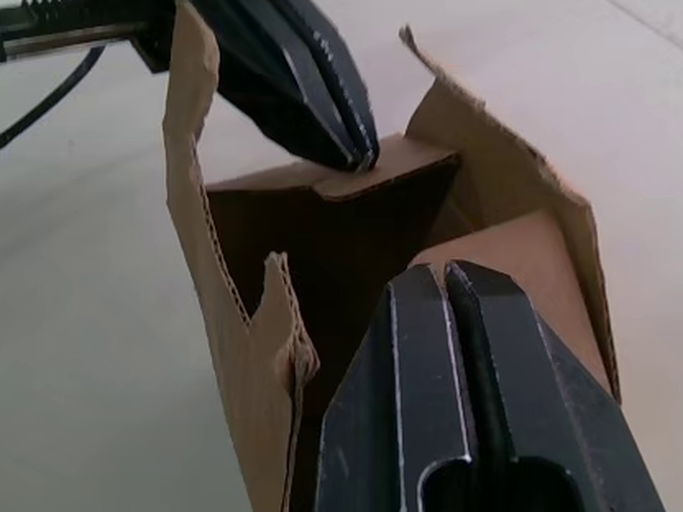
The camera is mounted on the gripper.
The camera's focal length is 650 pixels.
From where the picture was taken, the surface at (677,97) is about 10.3 in away.
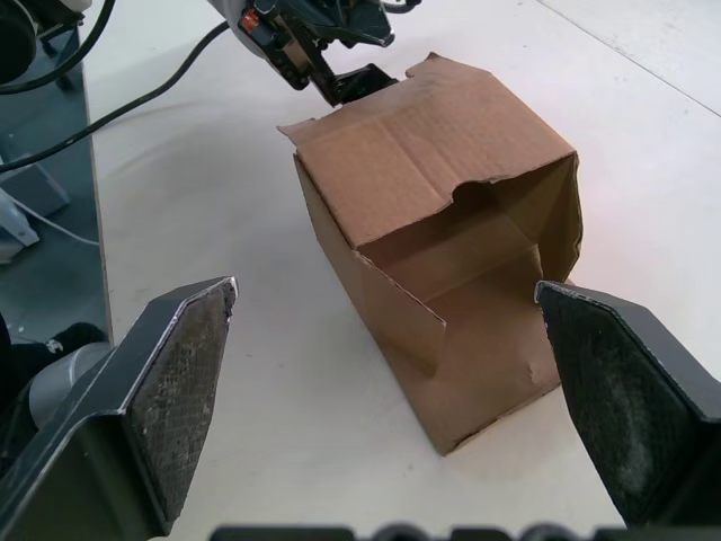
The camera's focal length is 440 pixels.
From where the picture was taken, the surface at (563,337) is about 3.6 in away.
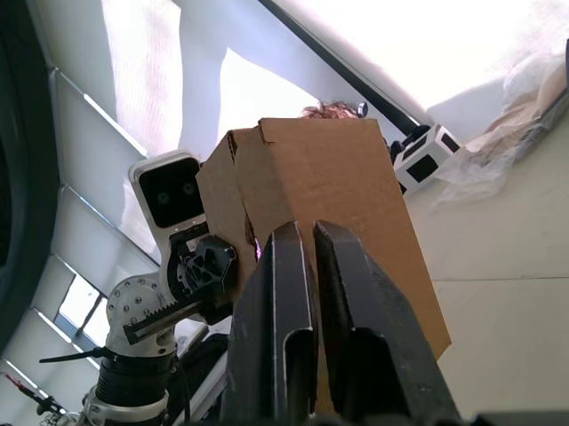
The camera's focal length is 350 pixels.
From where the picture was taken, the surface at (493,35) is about 31.4 in away.
